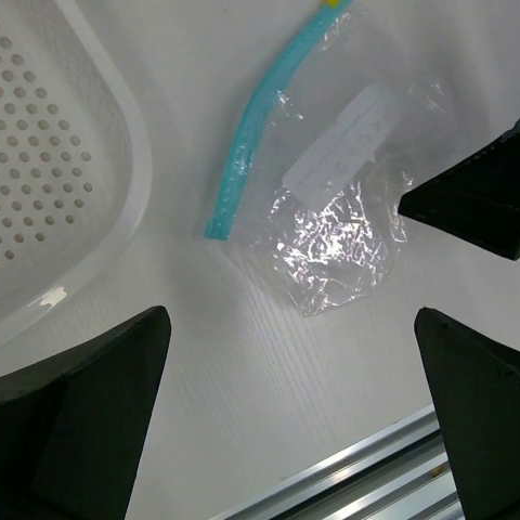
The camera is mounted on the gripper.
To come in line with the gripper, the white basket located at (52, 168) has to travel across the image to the right.
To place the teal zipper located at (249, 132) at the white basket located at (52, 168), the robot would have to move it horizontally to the left in the image.
